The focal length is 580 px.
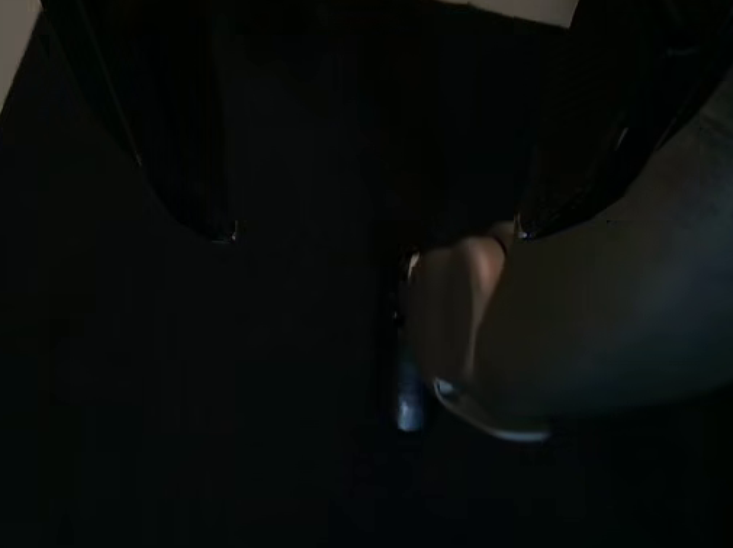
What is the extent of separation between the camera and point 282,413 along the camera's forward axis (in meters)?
0.544

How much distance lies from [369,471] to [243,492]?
11.8 centimetres

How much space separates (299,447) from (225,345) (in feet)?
0.410

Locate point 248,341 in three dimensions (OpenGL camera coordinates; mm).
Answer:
(-118, -67, -574)

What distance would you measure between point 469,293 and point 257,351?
1.104 ft

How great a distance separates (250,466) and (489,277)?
1.121ft

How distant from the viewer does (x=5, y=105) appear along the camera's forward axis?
645 millimetres

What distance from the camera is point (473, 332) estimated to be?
29.3cm

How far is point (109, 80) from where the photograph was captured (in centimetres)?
6.9

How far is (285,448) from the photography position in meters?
0.531

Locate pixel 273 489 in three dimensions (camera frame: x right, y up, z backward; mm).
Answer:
(-85, -198, -518)

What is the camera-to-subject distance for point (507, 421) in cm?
27.6

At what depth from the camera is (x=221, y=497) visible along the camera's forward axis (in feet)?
1.682

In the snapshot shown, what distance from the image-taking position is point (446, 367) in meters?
0.298

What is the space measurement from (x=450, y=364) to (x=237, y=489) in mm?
316

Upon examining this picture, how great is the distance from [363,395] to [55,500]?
300 millimetres

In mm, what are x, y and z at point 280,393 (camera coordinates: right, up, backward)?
(-83, -116, -554)

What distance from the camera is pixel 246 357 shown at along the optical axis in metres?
0.567
